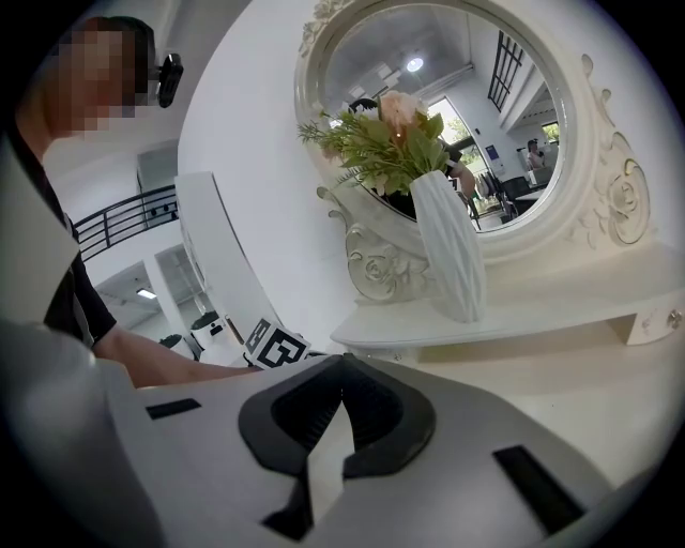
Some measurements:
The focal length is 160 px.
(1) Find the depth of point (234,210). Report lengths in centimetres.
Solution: approx. 75.0 centimetres
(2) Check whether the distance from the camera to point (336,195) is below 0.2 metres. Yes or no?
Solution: no
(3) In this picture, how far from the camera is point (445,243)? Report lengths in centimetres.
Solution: approx. 17.2 centimetres
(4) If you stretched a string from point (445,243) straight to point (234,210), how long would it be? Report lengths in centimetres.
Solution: approx. 97.1 centimetres
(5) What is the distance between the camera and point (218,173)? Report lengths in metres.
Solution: approx. 0.727 metres
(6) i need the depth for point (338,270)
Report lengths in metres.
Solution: approx. 0.478 metres
